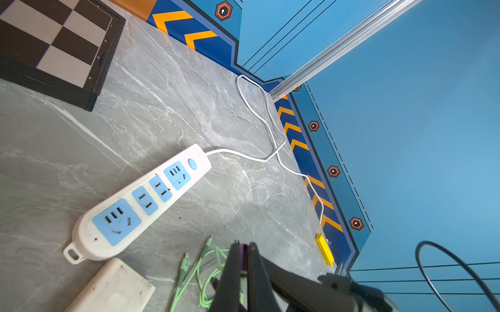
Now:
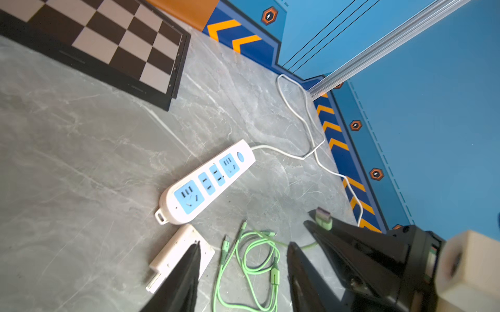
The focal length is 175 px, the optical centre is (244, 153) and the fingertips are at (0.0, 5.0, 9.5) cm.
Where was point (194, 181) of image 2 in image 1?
[127, 199]
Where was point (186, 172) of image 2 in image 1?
[118, 188]
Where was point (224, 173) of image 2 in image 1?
[170, 184]
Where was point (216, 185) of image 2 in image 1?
[159, 201]
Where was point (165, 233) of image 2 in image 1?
[82, 275]
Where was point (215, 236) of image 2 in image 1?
[160, 264]
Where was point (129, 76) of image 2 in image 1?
[17, 61]
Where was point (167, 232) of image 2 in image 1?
[84, 273]
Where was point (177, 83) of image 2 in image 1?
[101, 76]
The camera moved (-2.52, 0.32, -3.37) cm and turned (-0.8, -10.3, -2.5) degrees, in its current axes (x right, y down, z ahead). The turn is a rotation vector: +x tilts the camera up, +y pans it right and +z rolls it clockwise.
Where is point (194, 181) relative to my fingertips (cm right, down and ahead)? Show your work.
In image 1: (127, 199)
Lens distortion: small
Corrected for the turn = (127, 199) rotated by (0.8, 10.3, 2.5) degrees = (167, 188)
Parallax in x = 167 − 194 = -27 px
Pixels from centre = 167 − 244 = -77 px
Depth = (focal length × move right − pixels from centre × move ahead) ÷ parallax = (175 × (-2.52) − (-77) × (-3.37)) ÷ (-27) = (-441 − 259.49) ÷ (-27) = -700.49 ÷ (-27) = 25.9 cm
Right of the camera ≈ -7.4 cm
Down from the camera ≈ 3.9 cm
Offset = (right, down, depth) − fingertips = (-7.4, 3.9, 25.9) − (0.0, 5.0, 9.5) = (-7.4, -1.1, 16.4) cm
Is that point where the fingertips would close? no
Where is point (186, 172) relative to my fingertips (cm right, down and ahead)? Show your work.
In image 1: (118, 188)
Lens distortion: small
Corrected for the turn = (118, 188) rotated by (0.8, 10.3, 2.5) degrees = (160, 178)
Parallax in x = 160 − 186 = -26 px
Pixels from centre = 160 − 244 = -84 px
Depth = (focal length × move right − pixels from centre × move ahead) ÷ parallax = (175 × (-2.52) − (-84) × (-3.37)) ÷ (-26) = (-441 − 283.08) ÷ (-26) = -724.08 ÷ (-26) = 27.8 cm
Right of the camera ≈ -9.2 cm
Down from the camera ≈ 2.8 cm
Offset = (right, down, depth) − fingertips = (-9.2, 2.8, 27.8) − (0.0, 5.0, 9.5) = (-9.2, -2.2, 18.3) cm
Is that point where the fingertips would close? no
